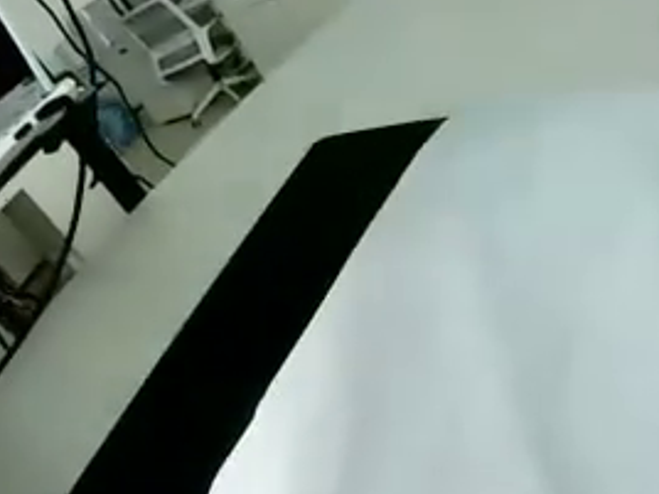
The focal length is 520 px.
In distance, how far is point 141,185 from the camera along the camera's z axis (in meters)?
0.58

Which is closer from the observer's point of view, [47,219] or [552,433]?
[552,433]

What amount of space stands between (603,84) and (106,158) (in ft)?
1.62

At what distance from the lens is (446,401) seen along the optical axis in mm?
164

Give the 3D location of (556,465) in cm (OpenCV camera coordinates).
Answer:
(6.9, 5.7, 13.0)

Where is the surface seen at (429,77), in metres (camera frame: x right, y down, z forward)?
(0.083, -0.135, 0.395)

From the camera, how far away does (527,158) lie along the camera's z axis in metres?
0.25

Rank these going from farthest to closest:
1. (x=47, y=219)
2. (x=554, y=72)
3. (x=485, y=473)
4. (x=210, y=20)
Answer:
(x=210, y=20), (x=47, y=219), (x=554, y=72), (x=485, y=473)

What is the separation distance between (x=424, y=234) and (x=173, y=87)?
3.27 metres

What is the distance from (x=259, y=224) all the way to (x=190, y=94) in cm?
311.9

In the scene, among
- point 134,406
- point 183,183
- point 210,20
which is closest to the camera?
point 134,406

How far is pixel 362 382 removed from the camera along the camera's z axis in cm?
17.9

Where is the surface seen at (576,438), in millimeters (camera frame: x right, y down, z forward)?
(76, 51, 134)

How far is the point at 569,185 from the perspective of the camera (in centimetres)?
22.3

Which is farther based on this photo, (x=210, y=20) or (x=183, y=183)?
(x=210, y=20)

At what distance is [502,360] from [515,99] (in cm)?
20.7

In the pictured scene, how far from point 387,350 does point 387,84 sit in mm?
289

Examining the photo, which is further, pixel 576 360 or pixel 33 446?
pixel 33 446

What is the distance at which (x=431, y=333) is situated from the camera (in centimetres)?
18.6

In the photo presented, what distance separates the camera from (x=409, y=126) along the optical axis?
0.34 metres

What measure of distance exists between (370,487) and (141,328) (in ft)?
0.61

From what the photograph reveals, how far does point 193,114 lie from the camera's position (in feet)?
10.52

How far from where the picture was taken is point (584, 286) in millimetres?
175
